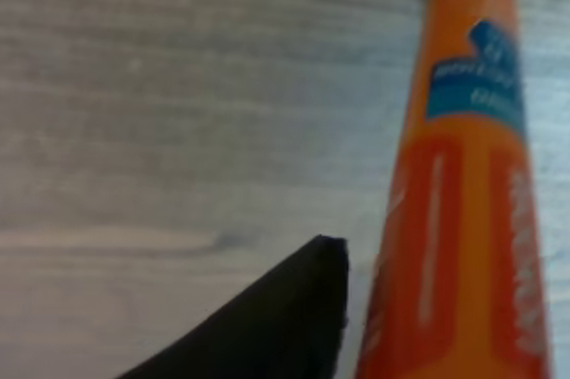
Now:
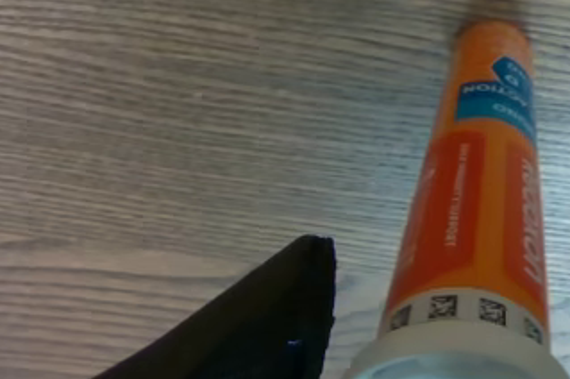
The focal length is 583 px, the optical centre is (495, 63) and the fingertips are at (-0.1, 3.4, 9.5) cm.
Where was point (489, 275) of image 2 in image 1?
[474, 363]
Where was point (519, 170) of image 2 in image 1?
[505, 188]
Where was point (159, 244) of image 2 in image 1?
[119, 219]
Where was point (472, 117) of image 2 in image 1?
[447, 113]
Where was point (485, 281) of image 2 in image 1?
[468, 373]
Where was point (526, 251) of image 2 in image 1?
[519, 312]
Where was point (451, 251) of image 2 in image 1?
[425, 332]
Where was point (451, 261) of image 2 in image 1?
[423, 353]
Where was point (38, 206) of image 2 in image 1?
out of view
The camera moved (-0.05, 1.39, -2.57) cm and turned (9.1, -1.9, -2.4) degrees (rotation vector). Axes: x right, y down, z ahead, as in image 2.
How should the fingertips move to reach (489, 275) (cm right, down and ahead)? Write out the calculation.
In image 1: (474, 363)
Lens distortion: small
Corrected for the turn = (474, 363) rotated by (-9.1, 1.9, 2.4) degrees = (476, 490)
Disparity in y = 490 − 275 = 215 px
Pixels from centre = 490 − 63 = 427 px
Depth = (focal length × move down − pixels from centre × move ahead) ÷ disparity = (583 × 1.39 − 427 × (-2.57)) ÷ 215 = (810.37 − (-1097.39)) ÷ 215 = 1907.76 ÷ 215 = 8.9 cm
Right of the camera = (x − centre x) × depth ÷ focal length = (489 − 495) × 8.9 ÷ 583 = -0.1 cm
Down from the camera = (y − centre y) × depth ÷ focal length = (275 − 63) × 8.9 ÷ 583 = 3.2 cm
From the fingertips = (right, down, depth) − fingertips = (-0.1, 3.2, 8.9) − (-0.1, 3.4, 9.5) = (0.0, -0.2, -0.6) cm
Between the fingers? yes
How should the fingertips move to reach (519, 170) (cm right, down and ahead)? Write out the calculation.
In image 1: (505, 188)
Lens distortion: small
Corrected for the turn = (505, 188) rotated by (-9.1, 1.9, 2.4) degrees = (518, 290)
Disparity in y = 290 − 170 = 120 px
Pixels from centre = 290 − 63 = 227 px
Depth = (focal length × move down − pixels from centre × move ahead) ÷ disparity = (583 × 1.39 − 227 × (-2.57)) ÷ 120 = (810.37 − (-583.39)) ÷ 120 = 1393.76 ÷ 120 = 11.6 cm
Right of the camera = (x − centre x) × depth ÷ focal length = (519 − 495) × 11.6 ÷ 583 = 0.5 cm
Down from the camera = (y − centre y) × depth ÷ focal length = (170 − 63) × 11.6 ÷ 583 = 2.1 cm
From the fingertips = (right, down, depth) − fingertips = (0.5, 2.1, 11.6) − (-0.1, 3.4, 9.5) = (0.6, -1.3, 2.1) cm
Between the fingers? no
